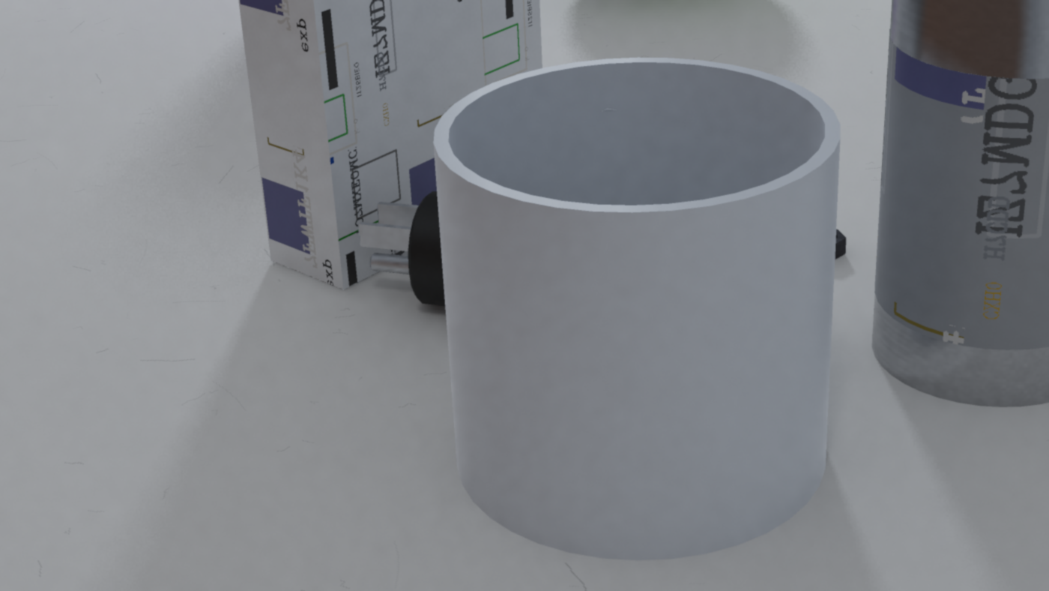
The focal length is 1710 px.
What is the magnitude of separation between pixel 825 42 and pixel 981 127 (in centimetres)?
25.7

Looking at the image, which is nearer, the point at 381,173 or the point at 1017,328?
the point at 1017,328

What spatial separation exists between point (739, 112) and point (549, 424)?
0.087 metres

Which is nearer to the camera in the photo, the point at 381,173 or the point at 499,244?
the point at 499,244

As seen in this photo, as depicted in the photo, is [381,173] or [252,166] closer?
[381,173]

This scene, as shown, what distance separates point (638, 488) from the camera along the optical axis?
338 millimetres

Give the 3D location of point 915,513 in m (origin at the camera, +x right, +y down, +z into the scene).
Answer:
(0.081, 0.045, 0.356)

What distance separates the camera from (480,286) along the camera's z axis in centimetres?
33.5

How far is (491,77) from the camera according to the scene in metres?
0.477

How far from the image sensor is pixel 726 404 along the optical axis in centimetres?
33.2

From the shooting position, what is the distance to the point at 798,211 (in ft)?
1.060

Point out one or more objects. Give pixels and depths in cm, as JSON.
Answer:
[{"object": "mug", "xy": [642, 312], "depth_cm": 32.0}]

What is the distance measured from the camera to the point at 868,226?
0.478m

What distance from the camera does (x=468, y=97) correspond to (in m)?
0.365

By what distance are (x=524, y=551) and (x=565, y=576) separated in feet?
0.039

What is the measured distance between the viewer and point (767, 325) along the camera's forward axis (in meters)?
0.329

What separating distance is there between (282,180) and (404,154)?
0.109 ft

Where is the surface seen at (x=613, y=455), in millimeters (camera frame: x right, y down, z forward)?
(17, 31, 335)
